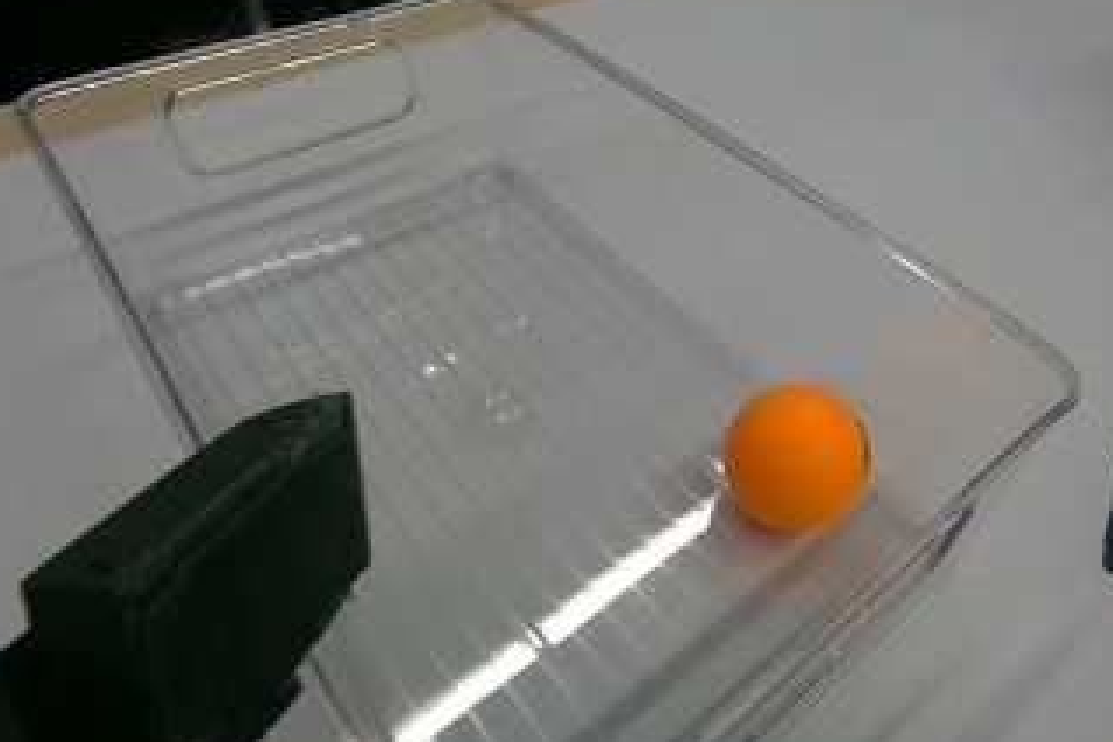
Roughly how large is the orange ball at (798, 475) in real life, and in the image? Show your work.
Physical span: about 3.9 cm
Edge pixels: (798, 386), (798, 530)
Span in the image = 530 - 386 = 144 px
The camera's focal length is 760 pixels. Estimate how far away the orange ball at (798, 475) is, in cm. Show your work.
Depth = focal length * physical span / span in the image = 760 * 3.9 / 144 = 20.6 cm
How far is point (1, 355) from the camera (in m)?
0.258
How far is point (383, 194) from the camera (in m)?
0.330
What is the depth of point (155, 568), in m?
0.056
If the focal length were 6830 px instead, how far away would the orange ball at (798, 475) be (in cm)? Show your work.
Depth = focal length * physical span / span in the image = 6830 * 3.9 / 144 = 185.0 cm
